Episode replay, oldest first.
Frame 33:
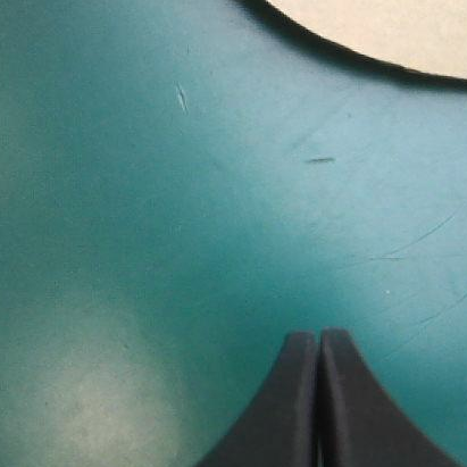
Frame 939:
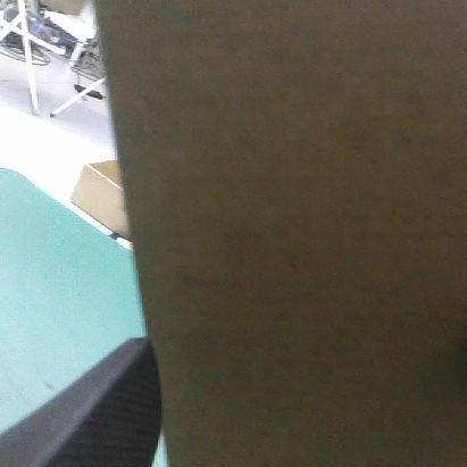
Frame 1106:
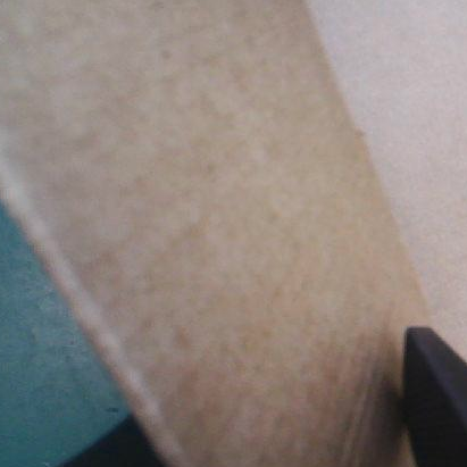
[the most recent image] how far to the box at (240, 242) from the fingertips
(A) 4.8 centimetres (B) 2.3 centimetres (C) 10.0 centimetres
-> (A) 4.8 centimetres
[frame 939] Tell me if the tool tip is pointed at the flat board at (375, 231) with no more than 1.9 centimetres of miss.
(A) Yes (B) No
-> (B) No
